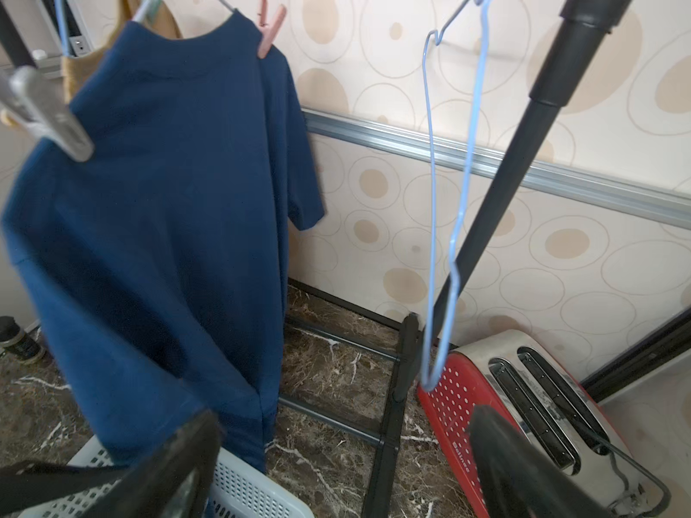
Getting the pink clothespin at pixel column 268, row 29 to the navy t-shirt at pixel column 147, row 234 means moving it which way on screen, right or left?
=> Left.
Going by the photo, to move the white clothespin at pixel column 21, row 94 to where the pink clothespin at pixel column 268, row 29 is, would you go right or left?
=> Right.
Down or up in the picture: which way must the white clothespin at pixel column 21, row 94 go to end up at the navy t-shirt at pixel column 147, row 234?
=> Down.
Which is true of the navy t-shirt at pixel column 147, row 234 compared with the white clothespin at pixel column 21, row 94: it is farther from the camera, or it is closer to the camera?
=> Farther.
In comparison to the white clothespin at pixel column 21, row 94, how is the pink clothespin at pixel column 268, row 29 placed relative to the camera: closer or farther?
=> Farther.
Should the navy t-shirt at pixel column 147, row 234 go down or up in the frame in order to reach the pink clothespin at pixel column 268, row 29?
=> Up.
